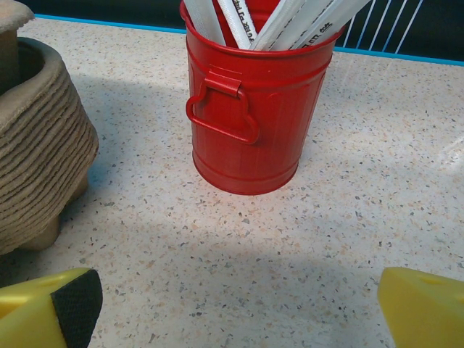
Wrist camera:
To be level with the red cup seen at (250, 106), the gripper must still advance 8.6 cm.
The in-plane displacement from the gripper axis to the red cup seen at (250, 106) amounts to 0.8 cm to the right and 3.8 cm up.
